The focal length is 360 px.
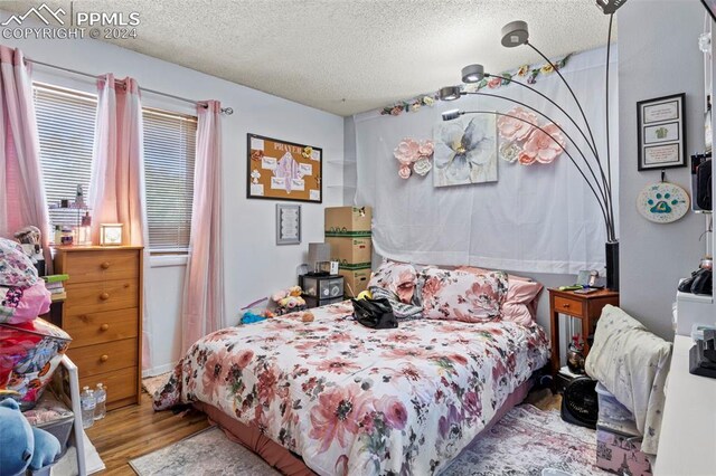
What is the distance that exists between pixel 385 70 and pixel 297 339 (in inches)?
93.1

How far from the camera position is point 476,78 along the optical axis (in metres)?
2.47

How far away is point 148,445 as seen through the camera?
207 centimetres

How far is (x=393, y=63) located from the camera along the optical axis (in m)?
3.01

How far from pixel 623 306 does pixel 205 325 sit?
3.09 meters

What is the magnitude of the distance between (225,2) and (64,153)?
1.58 metres

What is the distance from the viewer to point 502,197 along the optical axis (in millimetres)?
3227

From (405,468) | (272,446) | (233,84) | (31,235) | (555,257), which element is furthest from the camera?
(233,84)

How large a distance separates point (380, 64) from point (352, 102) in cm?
98

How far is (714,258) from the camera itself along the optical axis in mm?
1297

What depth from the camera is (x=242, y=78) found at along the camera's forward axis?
339 cm

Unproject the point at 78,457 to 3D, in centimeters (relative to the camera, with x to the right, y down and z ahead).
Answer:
(-103, 81, 133)

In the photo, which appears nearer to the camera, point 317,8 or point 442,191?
point 317,8

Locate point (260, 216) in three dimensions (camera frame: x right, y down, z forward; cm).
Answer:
(-101, -22, 372)

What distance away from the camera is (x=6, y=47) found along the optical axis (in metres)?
2.22

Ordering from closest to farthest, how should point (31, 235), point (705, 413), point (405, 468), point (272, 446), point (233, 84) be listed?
point (705, 413)
point (405, 468)
point (272, 446)
point (31, 235)
point (233, 84)

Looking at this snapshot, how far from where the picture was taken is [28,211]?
91.4 inches

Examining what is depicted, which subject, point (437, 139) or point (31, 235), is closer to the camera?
point (31, 235)

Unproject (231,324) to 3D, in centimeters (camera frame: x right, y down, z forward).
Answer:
(-122, 83, 346)

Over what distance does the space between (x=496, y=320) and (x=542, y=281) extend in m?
0.59

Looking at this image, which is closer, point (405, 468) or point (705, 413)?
point (705, 413)

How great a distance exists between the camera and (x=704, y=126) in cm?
184

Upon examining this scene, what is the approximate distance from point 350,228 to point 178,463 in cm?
263
